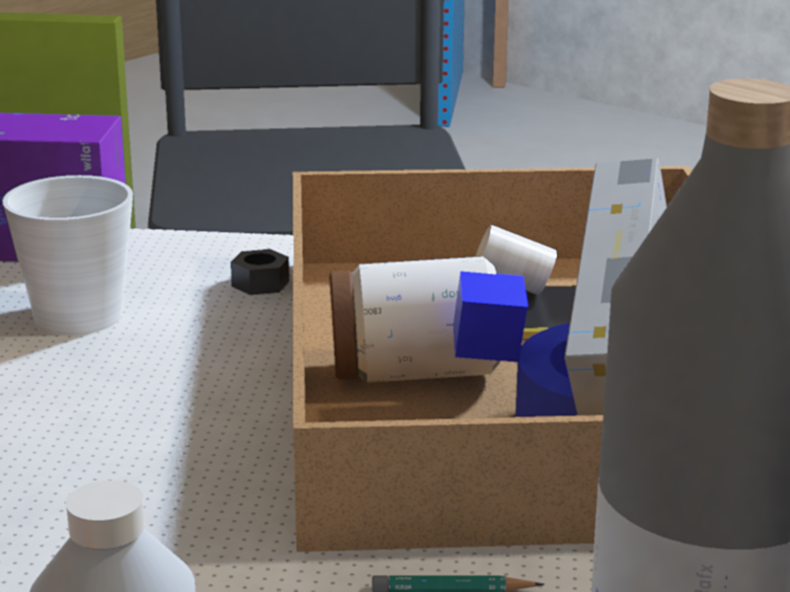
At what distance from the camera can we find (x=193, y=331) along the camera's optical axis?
1.088 m

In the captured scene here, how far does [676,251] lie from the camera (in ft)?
1.768

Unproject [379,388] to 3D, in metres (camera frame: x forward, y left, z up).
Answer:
(1.003, 0.010, -0.059)

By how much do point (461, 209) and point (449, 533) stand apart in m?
0.398

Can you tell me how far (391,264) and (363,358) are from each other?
0.211ft

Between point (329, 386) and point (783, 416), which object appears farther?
point (329, 386)

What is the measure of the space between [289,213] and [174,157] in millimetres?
288

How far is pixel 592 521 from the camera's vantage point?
0.837 meters

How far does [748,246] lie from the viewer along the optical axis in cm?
52.7

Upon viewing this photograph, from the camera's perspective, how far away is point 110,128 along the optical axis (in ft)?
3.896

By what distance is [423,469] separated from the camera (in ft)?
2.682

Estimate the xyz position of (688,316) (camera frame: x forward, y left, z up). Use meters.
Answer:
(0.531, -0.100, -0.007)

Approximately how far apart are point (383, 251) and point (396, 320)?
232 mm

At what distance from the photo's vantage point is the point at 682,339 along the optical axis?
53.1 centimetres

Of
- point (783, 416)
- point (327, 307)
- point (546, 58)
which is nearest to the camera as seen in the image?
point (783, 416)

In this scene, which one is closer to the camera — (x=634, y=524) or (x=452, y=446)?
(x=634, y=524)

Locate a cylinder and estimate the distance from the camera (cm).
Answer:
(517,258), 109.7 cm

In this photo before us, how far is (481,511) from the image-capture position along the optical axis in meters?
0.830

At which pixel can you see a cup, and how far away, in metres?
(72, 250), 1.045 metres
